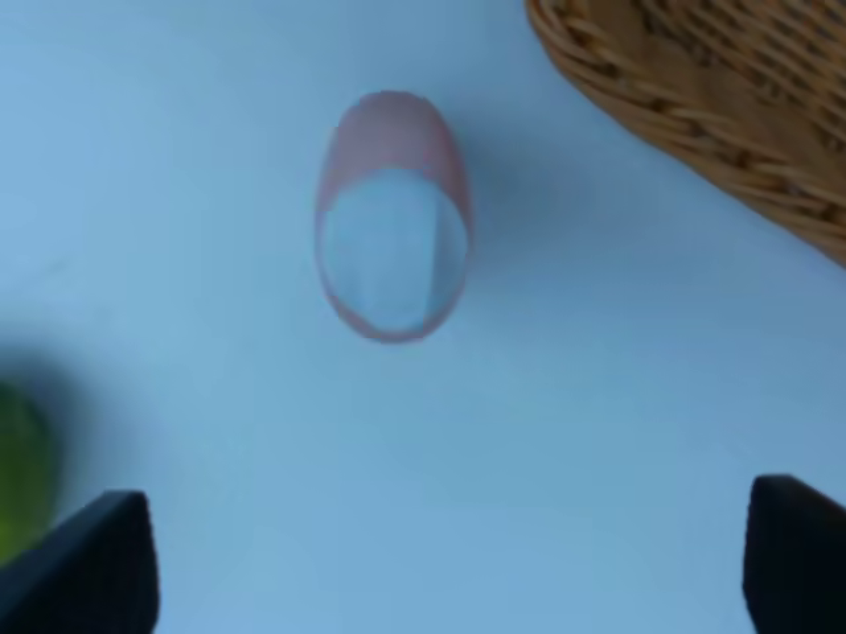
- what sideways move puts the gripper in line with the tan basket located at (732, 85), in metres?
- Probably 0.099 metres right.
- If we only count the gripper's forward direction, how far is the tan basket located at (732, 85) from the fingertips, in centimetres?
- Looks like 17.8 centimetres.
